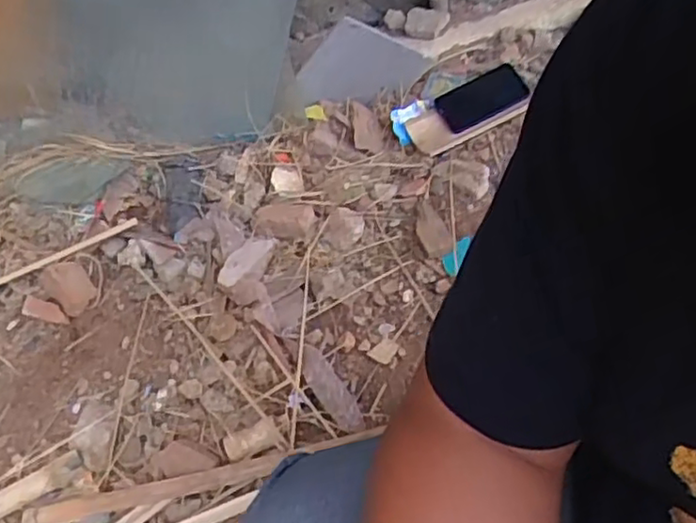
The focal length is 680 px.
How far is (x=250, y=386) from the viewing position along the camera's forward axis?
0.892 metres

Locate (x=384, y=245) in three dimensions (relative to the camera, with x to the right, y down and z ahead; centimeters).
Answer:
(5.4, -2.4, 100.3)

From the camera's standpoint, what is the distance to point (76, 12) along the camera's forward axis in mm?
1039

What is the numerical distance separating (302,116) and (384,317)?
36.6 cm

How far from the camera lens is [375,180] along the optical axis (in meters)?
1.038

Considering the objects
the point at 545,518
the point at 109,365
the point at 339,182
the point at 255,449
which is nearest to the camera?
the point at 545,518

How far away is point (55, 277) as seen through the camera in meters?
1.007

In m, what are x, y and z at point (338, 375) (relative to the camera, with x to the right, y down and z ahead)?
(-0.013, 0.150, 0.889)

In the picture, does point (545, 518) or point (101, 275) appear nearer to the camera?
point (545, 518)

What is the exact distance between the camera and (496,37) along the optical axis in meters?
1.130

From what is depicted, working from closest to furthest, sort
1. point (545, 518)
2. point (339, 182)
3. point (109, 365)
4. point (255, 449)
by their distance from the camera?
point (545, 518) < point (255, 449) < point (109, 365) < point (339, 182)

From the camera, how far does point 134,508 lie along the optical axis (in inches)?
32.09

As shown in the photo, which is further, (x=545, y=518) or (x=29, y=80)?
(x=29, y=80)

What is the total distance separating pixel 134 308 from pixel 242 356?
215mm

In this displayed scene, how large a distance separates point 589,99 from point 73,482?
79.1cm

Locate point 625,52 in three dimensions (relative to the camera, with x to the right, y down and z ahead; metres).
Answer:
(0.129, -0.097, 0.314)

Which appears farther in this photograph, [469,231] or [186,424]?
[469,231]

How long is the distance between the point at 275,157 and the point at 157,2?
1.017 feet

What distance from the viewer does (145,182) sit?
111.0 cm

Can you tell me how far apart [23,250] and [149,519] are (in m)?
0.460

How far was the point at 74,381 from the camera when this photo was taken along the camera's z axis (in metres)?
0.943

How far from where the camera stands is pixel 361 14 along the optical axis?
3.782 ft

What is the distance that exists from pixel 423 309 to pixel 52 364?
1.754 ft
